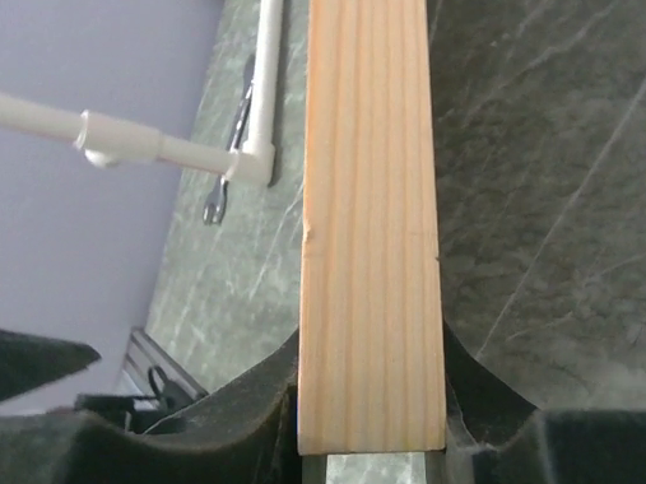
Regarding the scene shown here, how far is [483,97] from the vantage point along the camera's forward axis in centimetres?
37.0

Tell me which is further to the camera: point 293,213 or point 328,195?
point 293,213

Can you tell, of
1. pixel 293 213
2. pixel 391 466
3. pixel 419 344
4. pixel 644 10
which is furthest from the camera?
pixel 293 213

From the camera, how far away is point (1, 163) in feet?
2.56

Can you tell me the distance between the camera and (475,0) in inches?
15.50

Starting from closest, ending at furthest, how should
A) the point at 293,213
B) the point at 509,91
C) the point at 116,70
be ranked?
the point at 509,91
the point at 293,213
the point at 116,70

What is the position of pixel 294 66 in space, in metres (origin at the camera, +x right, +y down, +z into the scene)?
(-0.028, -0.191, 0.614)

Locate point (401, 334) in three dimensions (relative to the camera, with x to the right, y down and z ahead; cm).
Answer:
(1.3, 1.5, 9.2)

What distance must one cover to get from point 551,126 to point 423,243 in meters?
0.26

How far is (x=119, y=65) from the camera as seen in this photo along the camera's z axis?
2.725 ft

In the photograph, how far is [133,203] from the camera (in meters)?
0.87

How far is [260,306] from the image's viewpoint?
0.58 meters

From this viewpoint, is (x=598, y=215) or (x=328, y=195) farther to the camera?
(x=598, y=215)

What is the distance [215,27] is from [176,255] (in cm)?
36.0

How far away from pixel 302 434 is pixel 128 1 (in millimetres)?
866

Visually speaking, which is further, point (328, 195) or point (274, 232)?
point (274, 232)

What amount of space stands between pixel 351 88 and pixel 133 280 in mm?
836

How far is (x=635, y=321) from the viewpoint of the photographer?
10.00 inches

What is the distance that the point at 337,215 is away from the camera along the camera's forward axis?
0.10m

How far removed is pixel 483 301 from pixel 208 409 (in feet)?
0.92

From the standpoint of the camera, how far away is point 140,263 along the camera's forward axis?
889 mm

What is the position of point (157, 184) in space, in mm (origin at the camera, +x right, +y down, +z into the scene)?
(-246, -87, 881)

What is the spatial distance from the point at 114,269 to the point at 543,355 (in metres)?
0.72
